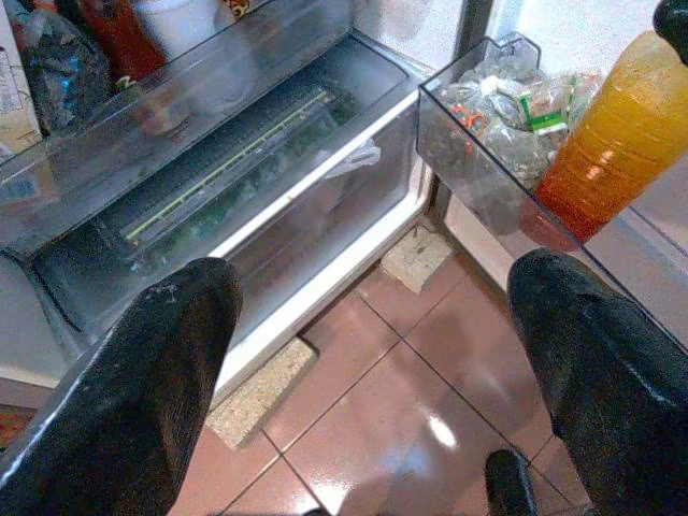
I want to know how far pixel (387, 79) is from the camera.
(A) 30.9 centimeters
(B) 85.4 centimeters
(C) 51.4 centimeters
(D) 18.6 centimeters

(C) 51.4 centimeters

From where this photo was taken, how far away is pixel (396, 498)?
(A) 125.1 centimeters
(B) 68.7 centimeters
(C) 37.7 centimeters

(B) 68.7 centimeters

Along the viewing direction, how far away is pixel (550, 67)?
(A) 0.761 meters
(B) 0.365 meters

(B) 0.365 meters

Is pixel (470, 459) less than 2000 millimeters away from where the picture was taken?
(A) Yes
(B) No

(A) Yes

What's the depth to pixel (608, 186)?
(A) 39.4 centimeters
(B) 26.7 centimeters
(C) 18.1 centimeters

(B) 26.7 centimeters

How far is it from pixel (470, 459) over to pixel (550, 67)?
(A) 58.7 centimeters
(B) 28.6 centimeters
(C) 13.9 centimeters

(A) 58.7 centimeters

